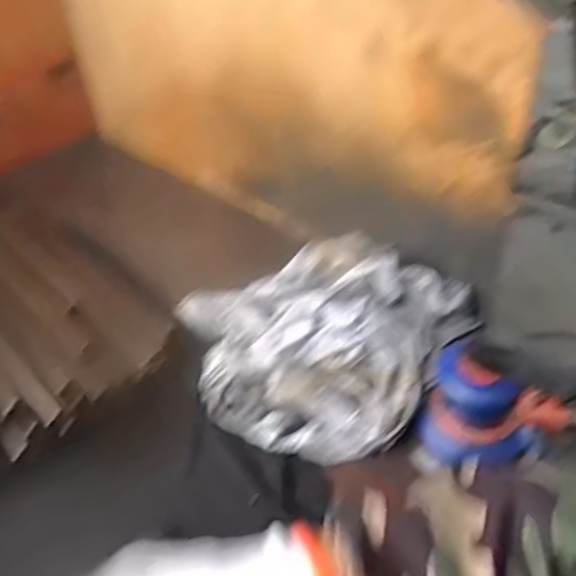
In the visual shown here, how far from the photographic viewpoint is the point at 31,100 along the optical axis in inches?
37.57

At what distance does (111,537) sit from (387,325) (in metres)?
0.284

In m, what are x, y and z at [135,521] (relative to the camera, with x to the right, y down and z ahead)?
(-0.120, 0.185, 0.508)

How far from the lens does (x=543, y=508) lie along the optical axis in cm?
33.0

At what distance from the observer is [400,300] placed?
63.4cm

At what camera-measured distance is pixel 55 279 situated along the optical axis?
0.707m

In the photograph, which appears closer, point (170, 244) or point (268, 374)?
point (268, 374)

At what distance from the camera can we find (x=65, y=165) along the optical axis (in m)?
0.985

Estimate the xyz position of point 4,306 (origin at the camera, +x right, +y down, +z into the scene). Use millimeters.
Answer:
(-283, 19, 649)

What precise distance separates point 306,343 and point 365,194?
0.663ft

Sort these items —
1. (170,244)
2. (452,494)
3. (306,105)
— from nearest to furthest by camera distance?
(452,494)
(306,105)
(170,244)

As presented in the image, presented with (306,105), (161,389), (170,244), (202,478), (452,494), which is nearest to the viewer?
(452,494)

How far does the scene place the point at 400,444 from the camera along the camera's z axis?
540mm

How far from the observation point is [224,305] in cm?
63.3

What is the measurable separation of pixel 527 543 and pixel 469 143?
1.128ft

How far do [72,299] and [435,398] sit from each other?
0.386 m

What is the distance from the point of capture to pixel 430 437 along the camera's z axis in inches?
20.85

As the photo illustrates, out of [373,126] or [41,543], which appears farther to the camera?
[373,126]

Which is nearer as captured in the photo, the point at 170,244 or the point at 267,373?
the point at 267,373

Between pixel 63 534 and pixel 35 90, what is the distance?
0.686 meters

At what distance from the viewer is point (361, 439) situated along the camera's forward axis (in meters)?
0.537

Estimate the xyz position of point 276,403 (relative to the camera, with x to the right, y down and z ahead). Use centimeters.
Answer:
(-1.0, 10.0, 55.3)
